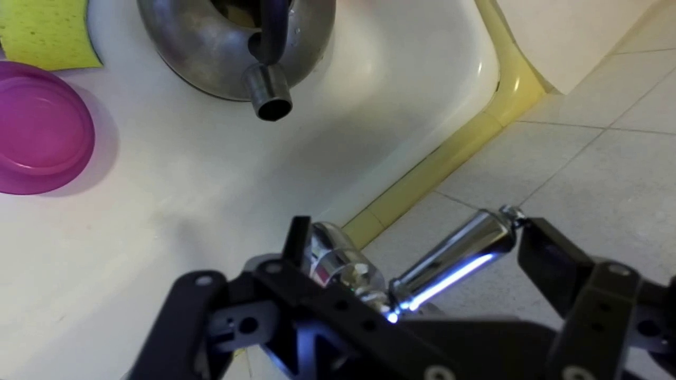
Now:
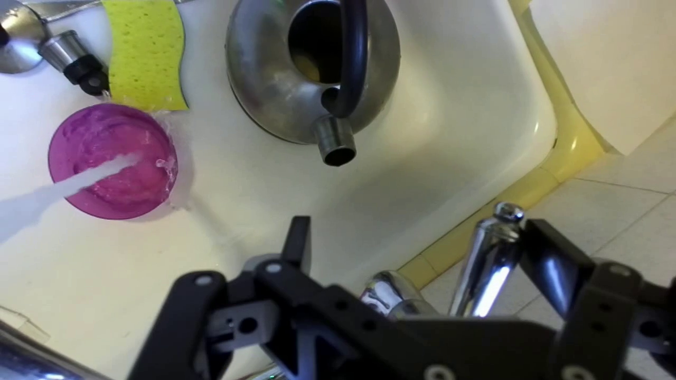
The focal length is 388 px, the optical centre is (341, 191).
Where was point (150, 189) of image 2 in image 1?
[68, 159]
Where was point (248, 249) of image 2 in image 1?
[189, 218]
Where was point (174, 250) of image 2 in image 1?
[105, 224]
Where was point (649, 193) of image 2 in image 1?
[586, 129]
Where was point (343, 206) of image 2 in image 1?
[289, 165]
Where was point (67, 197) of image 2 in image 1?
out of view
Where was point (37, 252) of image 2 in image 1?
out of view
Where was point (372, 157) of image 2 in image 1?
[315, 113]
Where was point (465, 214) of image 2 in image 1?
[411, 164]
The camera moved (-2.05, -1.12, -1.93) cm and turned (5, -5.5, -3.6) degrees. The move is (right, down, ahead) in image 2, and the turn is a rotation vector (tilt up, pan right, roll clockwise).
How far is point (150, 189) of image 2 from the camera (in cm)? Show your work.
In image 1: (68, 159)
Lens distortion: small
Corrected for the turn = (68, 159) rotated by (-5, 5.5, 3.6) degrees = (123, 179)
Disparity in x = 123 - 150 = -27 px
Pixels from centre = 123 - 341 = -218 px
Depth = (focal length * move right - pixels from centre * move ahead) / disparity = (388 * (-2.05) - (-218) * (-1.93)) / (-27) = (-795.4 - 420.74) / (-27) = -1216.14 / (-27) = 45.0 cm
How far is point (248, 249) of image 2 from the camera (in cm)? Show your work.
In image 1: (189, 218)
Lens distortion: small
Corrected for the turn = (189, 218) rotated by (-5, 5.5, 3.6) degrees = (227, 243)
Disparity in x = 227 - 248 = -21 px
Pixels from centre = 227 - 341 = -114 px
Depth = (focal length * move right - pixels from centre * move ahead) / disparity = (388 * (-2.05) - (-114) * (-1.93)) / (-21) = (-795.4 - 220.02) / (-21) = -1015.42 / (-21) = 48.4 cm
